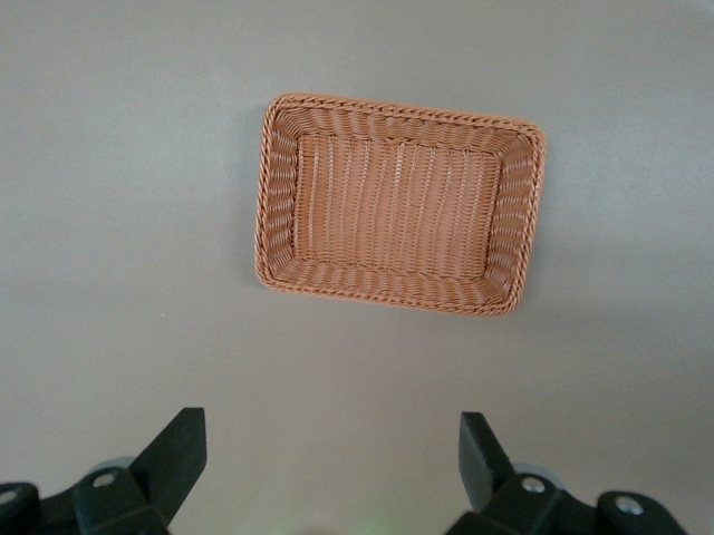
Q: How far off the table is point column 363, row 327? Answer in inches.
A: 0.0
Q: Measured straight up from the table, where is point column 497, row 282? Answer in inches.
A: 1.2
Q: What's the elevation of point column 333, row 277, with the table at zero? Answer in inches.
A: 0.9
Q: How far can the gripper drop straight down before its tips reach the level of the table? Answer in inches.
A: 17.8
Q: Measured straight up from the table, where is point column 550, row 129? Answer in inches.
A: 0.0
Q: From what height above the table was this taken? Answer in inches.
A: 23.7
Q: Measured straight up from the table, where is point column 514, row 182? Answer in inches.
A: 1.2
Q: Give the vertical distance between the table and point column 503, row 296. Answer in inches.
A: 2.1
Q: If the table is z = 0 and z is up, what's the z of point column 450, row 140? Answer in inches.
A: 0.7
